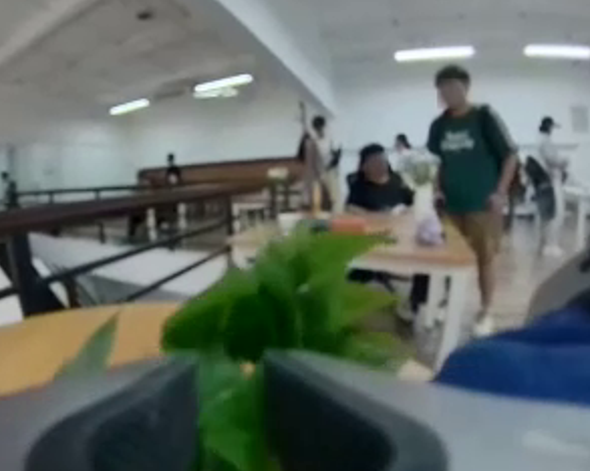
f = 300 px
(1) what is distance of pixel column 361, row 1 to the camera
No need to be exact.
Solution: About 3.7 meters.
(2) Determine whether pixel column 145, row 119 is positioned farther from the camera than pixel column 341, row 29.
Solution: Yes.
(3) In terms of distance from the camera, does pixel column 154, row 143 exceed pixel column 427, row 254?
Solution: Yes.
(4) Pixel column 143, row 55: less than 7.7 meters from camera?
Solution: Yes.
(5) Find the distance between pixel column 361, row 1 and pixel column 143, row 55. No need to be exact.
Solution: About 3.8 meters.
